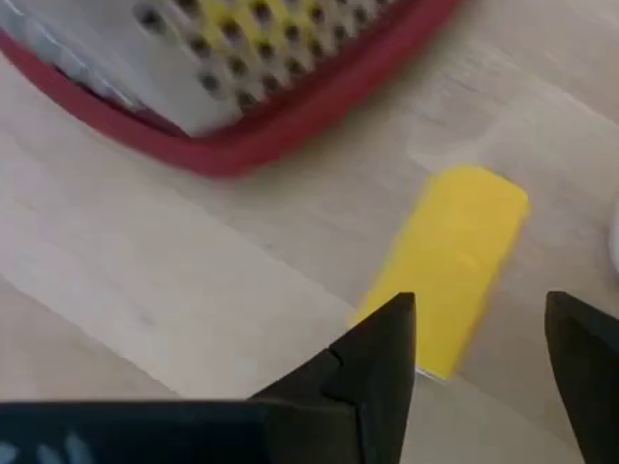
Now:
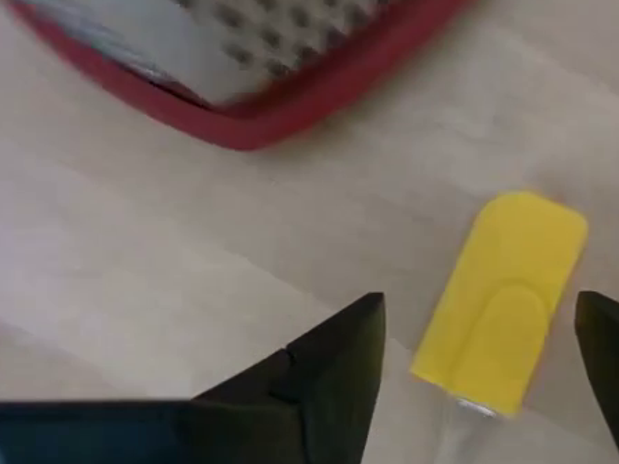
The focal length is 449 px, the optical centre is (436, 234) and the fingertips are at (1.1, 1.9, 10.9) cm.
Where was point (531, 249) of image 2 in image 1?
[474, 218]
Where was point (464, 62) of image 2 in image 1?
[449, 64]
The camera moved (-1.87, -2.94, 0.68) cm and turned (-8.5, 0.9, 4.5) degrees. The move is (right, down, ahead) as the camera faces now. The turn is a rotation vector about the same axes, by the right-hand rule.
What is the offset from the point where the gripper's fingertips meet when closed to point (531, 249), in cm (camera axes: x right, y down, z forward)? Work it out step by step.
Match in image 1: (474, 218)
Lens distortion: small
With the camera's turn undone = (474, 218) rotated by (8.5, -0.9, -4.5) degrees = (463, 148)
Parallax in y = 148 - 249 = -101 px
Pixels from centre = 148 - 234 = -86 px
Depth = (focal length × move down - pixels from centre × move ahead) / parallax = (449 × (-2.94) - (-86) × 0.68) / (-101) = (-1320.06 - (-58.48)) / (-101) = -1261.58 / (-101) = 12.5 cm
Right of the camera = (x - centre x) × depth / focal length = (531 - 436) × 12.5 / 449 = 2.6 cm
Down from the camera = (y - centre y) × depth / focal length = (249 - 234) × 12.5 / 449 = 0.4 cm
From the fingertips = (right, down, depth) - fingertips = (2.6, 0.4, 12.5) - (1.1, 1.9, 10.9) = (1.5, -1.5, 1.6) cm
Between the fingers? no
